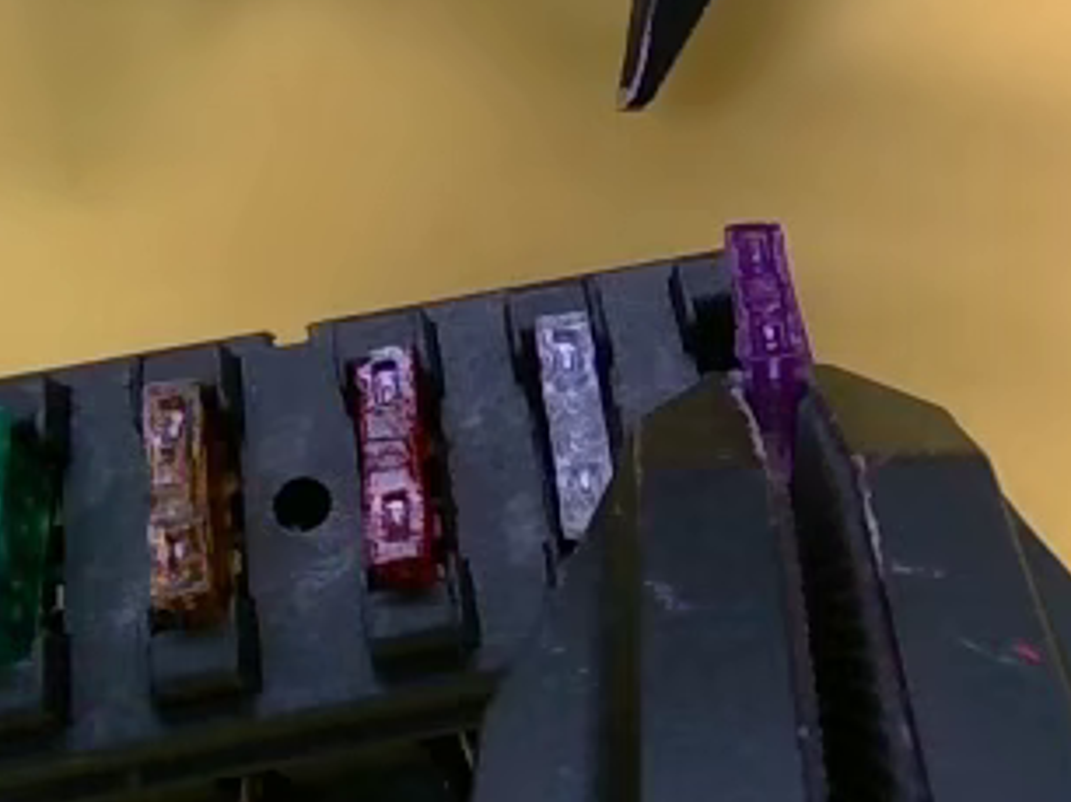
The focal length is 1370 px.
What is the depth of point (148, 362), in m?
0.129
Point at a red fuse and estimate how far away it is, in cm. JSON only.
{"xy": [400, 527], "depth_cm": 11.8}
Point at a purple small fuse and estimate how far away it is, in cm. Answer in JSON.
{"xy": [768, 320], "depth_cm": 10.8}
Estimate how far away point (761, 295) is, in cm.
11.1
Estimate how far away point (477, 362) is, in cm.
13.0
